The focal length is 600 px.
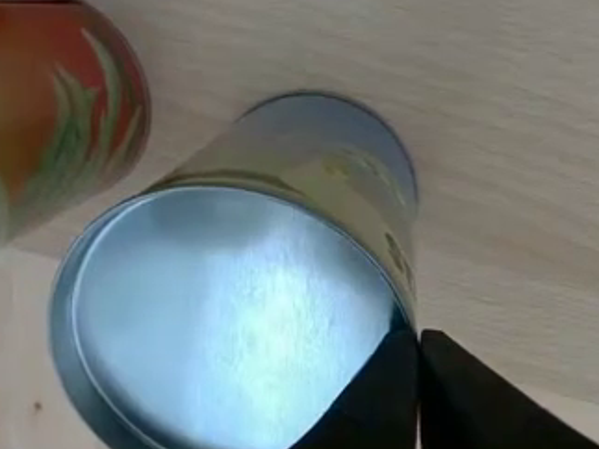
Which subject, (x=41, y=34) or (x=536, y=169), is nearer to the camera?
(x=41, y=34)

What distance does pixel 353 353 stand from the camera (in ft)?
0.370

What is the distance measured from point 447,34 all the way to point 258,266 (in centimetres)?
10.3

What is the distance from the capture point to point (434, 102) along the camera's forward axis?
0.182 meters

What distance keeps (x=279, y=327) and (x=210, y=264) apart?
1.8cm

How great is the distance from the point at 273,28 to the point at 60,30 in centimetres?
5.9

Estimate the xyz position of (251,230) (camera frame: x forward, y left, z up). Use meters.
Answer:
(0.110, 0.008, -0.001)

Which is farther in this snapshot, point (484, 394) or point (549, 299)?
point (549, 299)

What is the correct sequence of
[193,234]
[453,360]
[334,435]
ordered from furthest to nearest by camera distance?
[193,234] > [453,360] > [334,435]

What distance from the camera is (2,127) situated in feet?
0.440

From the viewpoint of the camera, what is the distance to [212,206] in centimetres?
11.0

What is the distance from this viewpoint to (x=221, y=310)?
0.117m

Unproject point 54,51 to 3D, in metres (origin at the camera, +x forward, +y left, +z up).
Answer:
(0.161, 0.062, 0.044)

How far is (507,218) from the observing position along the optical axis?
7.44 inches

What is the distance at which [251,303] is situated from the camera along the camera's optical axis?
115mm

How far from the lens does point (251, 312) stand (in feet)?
0.380

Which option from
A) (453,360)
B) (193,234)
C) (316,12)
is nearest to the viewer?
(453,360)

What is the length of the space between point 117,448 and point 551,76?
15.1 cm

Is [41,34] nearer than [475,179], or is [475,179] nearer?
[41,34]

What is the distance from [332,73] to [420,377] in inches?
4.74

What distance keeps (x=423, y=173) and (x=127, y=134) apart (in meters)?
0.093

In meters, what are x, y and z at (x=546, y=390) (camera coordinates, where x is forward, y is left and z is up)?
(0.207, -0.089, -0.060)

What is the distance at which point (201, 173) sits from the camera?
108mm
